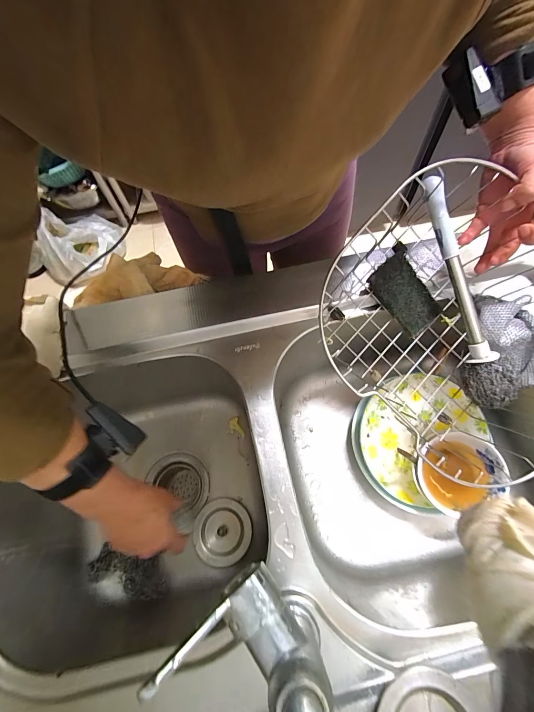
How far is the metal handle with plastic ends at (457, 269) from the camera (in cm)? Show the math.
Endpoints: (434, 172), (484, 363)
Actual span ≈ 23.7 cm
Span in pixels = √((484 − 434)² + (363 − 172)²) = 197 px
Focal length ≈ 310 px
Distance from the camera = focal length × actual span ÷ span in pixels = 310 × 23.7 ÷ 197 = 37.3 cm
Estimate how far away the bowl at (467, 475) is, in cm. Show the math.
Endpoints: (422, 493), (499, 452)
Actual span ≈ 12.9 cm
Span in pixels = √((499 − 422)² + (493 − 452)²) = 87 px
Distance from the camera = focal length × actual span ÷ span in pixels = 310 × 12.9 ÷ 87 = 46.0 cm
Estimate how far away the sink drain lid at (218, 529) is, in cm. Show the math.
Endpoints: (222, 497), (222, 568)
Actual span ≈ 10.8 cm
Span in pixels = 568 − 497 = 71 px
Distance from the camera = focal length × actual span ÷ span in pixels = 310 × 10.8 ÷ 71 = 47.2 cm
